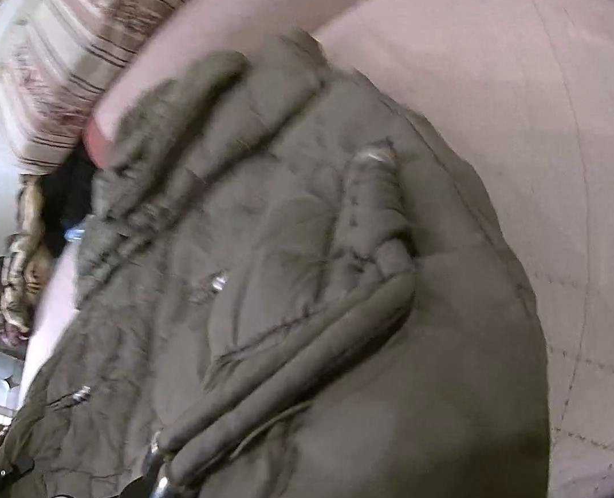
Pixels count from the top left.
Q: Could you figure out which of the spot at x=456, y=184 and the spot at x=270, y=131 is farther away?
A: The spot at x=270, y=131.
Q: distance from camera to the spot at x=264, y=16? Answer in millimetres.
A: It's about 554 mm away.
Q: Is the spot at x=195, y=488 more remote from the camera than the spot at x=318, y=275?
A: no
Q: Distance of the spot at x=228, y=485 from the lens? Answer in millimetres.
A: The spot at x=228, y=485 sits about 64 mm away.
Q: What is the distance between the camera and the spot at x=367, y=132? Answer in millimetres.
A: 211 mm.
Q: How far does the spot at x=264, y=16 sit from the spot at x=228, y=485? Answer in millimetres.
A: Looks like 701 mm.
